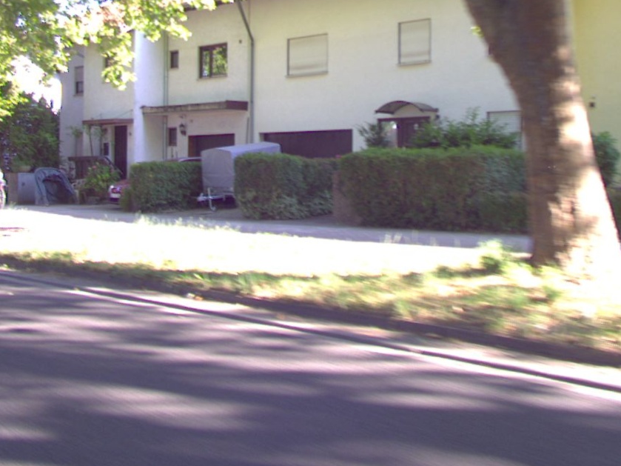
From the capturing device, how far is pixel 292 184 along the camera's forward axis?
18.4 meters

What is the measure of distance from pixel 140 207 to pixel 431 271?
14717mm

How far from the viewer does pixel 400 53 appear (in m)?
21.8

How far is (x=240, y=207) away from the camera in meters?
23.5

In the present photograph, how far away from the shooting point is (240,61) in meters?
25.7

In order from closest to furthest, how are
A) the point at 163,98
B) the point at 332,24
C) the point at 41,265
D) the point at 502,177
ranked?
the point at 41,265, the point at 502,177, the point at 332,24, the point at 163,98

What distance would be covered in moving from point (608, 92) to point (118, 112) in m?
17.3

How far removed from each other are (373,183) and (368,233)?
5.05 ft

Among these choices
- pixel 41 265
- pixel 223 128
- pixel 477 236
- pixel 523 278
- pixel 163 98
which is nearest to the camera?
pixel 523 278

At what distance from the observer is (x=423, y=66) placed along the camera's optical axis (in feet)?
69.8

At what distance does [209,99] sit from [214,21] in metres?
2.80

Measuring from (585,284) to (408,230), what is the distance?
8.85 m

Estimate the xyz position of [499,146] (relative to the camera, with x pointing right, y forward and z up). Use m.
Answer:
(4.56, 17.97, 2.04)

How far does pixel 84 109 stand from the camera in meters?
31.5

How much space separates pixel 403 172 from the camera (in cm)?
1579

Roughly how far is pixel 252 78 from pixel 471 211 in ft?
40.2

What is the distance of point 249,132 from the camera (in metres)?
25.6

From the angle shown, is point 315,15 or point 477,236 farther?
point 315,15

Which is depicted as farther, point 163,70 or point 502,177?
point 163,70

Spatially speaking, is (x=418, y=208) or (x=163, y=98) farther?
(x=163, y=98)

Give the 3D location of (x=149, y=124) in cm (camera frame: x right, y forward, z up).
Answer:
(-614, 2774, 401)

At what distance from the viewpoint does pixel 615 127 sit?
19315 millimetres

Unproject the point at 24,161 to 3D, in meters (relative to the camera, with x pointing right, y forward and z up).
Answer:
(-10.65, 26.99, 2.59)
